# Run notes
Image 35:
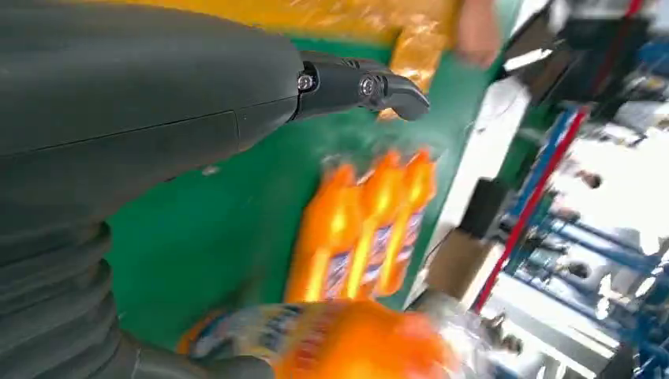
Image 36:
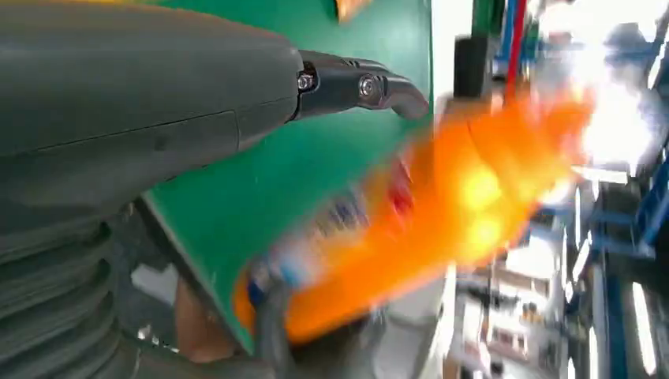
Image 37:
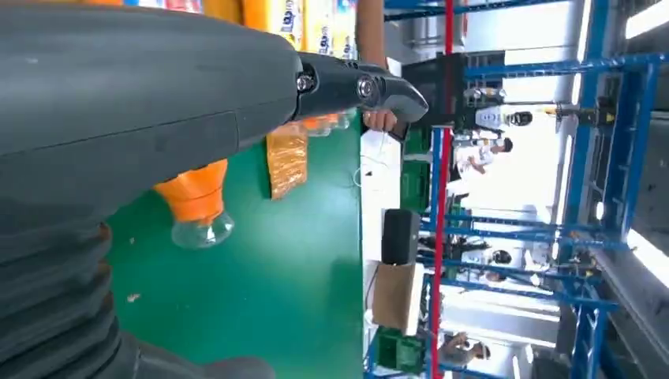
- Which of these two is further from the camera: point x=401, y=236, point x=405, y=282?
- point x=401, y=236
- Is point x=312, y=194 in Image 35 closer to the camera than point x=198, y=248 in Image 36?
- no
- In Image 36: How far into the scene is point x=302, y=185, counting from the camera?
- 466 millimetres
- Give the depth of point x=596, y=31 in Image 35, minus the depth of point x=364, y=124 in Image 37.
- 378 millimetres
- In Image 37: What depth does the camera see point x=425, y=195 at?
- 2539 millimetres
